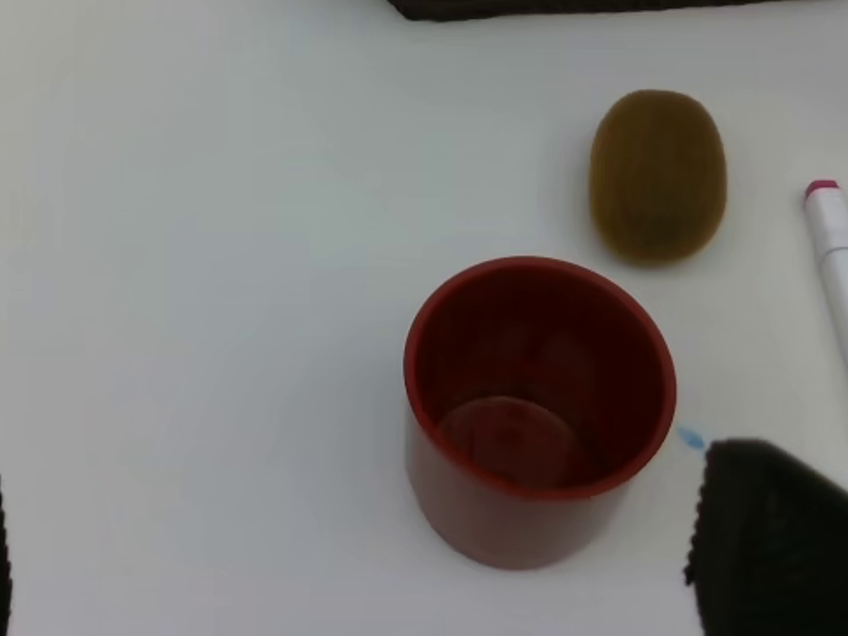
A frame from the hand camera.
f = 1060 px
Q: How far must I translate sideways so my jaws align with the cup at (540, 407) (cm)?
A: 8.2 centimetres right
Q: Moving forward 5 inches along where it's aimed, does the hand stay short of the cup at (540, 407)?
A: Yes
